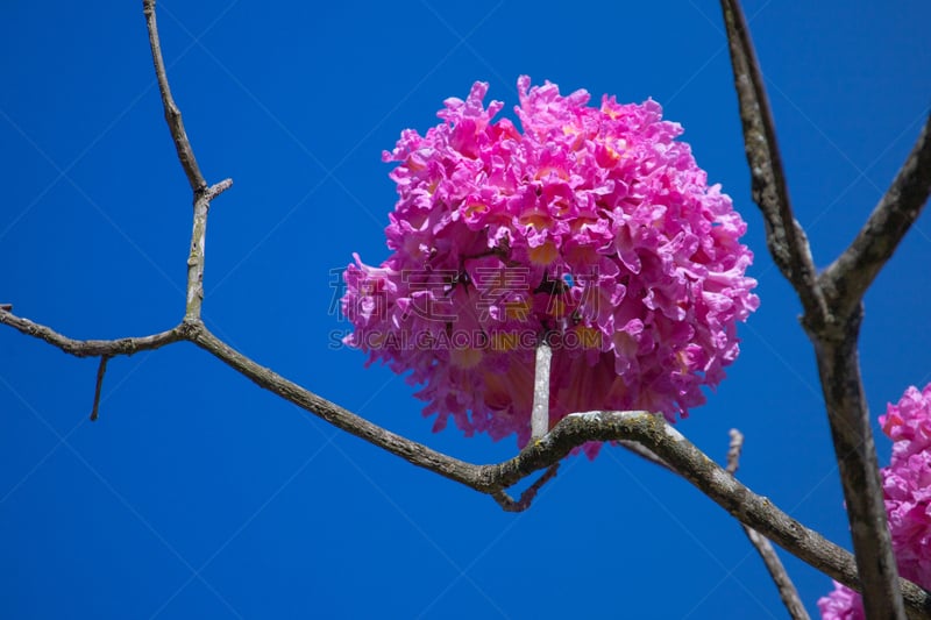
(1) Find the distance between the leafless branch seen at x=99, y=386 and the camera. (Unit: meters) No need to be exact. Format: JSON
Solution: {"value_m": 0.84}
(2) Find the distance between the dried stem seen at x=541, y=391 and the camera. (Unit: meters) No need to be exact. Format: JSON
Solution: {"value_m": 0.73}
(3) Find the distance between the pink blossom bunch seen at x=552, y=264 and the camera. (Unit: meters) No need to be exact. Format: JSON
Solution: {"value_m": 0.74}
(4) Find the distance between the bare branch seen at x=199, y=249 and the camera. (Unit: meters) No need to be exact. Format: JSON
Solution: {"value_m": 0.81}
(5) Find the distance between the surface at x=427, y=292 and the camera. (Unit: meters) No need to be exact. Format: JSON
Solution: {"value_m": 0.76}
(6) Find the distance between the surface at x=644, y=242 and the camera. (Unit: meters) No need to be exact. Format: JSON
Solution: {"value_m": 0.74}
